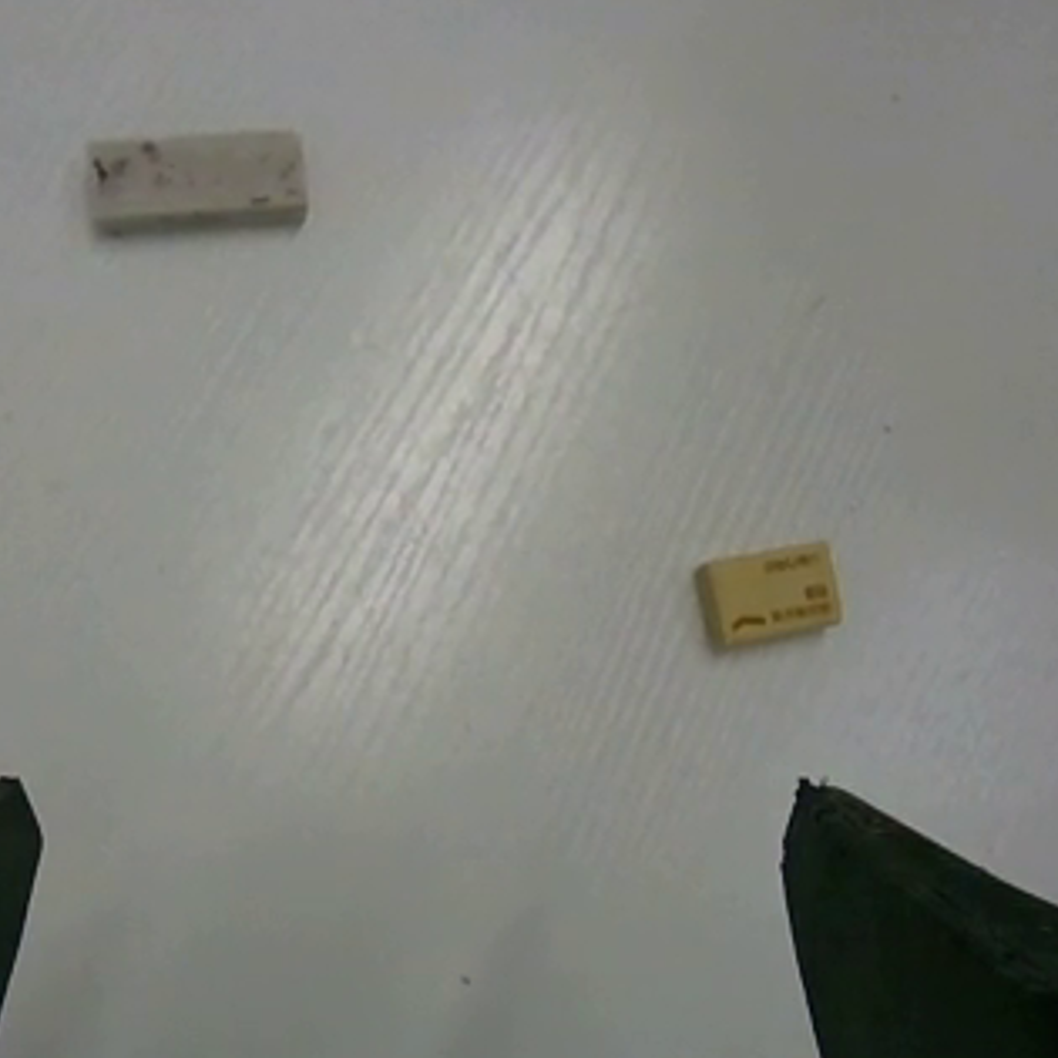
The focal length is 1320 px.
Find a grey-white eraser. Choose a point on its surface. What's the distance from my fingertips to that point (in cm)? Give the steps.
Where the fingertips would meet: pixel (396, 817), depth ≈ 14.9 cm
Grey-white eraser: pixel (246, 179), depth ≈ 33.1 cm
Ahead = object depth − fingertip depth = 33.1 − 14.9 = 18.2 cm
Right of the fingertips ≈ -4.6 cm
Down from the fingertips ≈ -13.8 cm
Distance = √(ahead² + right² + down²) = √(18.2² + (-4.6)² + (-13.8)²) = 23.3 cm
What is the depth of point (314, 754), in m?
0.329
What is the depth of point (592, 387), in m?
0.346
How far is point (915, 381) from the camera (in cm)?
35.7
